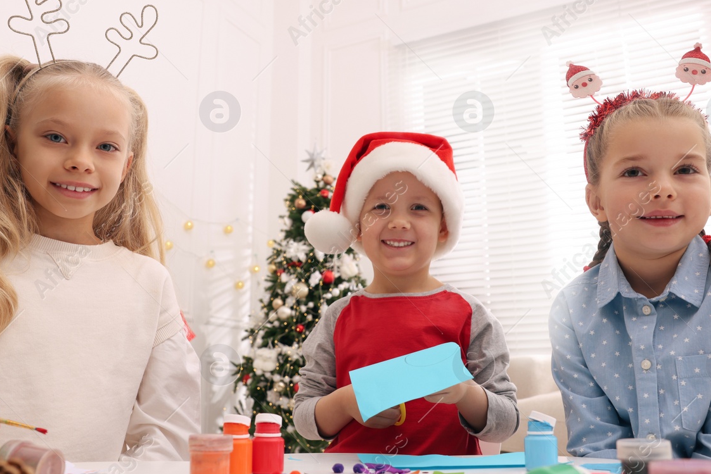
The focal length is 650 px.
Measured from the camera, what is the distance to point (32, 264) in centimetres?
123

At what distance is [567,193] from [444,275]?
0.89m

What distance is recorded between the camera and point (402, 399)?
33.0 inches

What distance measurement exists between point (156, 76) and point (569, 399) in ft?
10.6

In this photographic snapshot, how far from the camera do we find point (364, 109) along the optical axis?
4519 millimetres

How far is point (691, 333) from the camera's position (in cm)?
113

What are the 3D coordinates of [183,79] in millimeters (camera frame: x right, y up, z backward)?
(-1054, 965, -3960)

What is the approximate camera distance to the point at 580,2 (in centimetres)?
392

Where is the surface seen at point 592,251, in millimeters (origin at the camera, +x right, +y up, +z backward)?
(1352, -83, -3717)

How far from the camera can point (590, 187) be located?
1.38 metres

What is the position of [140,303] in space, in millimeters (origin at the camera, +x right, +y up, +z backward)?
(-431, -133, -1293)

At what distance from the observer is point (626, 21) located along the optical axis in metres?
3.82

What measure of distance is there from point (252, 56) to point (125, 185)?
3444 mm

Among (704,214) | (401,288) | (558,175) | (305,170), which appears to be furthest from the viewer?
(305,170)

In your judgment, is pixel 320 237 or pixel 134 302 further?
pixel 320 237

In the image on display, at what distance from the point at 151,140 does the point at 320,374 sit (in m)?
2.69

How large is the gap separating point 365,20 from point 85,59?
6.81ft

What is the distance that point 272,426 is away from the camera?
2.89 ft

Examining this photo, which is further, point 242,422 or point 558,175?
point 558,175

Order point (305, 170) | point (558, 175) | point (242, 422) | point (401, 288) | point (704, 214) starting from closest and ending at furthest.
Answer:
point (242, 422) < point (704, 214) < point (401, 288) < point (558, 175) < point (305, 170)

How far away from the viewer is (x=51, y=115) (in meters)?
1.23

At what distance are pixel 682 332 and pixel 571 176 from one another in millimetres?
2807

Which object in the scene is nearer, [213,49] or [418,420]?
[418,420]
